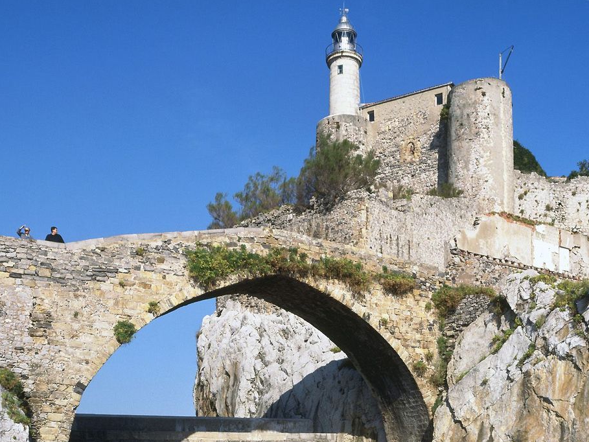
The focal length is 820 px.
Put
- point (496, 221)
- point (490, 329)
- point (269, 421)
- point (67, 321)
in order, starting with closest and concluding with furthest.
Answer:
point (67, 321) < point (490, 329) < point (269, 421) < point (496, 221)

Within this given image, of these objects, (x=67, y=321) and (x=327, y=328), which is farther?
(x=327, y=328)

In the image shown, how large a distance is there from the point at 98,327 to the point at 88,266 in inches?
43.4

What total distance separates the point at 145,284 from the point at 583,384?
27.7 feet

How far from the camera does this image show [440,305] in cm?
1902

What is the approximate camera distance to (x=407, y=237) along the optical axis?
2309 centimetres

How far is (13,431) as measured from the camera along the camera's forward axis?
12.7m

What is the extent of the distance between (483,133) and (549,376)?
1495 cm

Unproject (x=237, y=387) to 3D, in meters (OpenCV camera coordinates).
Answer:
(-1.84, 5.40, 26.44)

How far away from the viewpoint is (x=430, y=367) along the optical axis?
1852 cm

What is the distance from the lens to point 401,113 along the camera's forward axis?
33314mm

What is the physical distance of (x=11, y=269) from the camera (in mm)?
13837

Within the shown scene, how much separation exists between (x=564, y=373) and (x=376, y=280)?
14.7 feet

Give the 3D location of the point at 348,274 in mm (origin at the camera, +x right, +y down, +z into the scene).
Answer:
(1147, 1139, 17385)

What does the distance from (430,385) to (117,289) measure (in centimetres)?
770

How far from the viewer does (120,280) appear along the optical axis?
1471 centimetres

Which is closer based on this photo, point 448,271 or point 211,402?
point 448,271

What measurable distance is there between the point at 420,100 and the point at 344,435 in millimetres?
16163

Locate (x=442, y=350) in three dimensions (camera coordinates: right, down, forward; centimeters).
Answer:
(344, 300, 1875)

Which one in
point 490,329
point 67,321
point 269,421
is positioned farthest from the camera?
point 269,421

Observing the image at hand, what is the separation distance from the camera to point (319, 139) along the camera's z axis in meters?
31.4

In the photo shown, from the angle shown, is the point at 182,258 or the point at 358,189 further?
the point at 358,189

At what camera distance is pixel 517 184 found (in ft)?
106
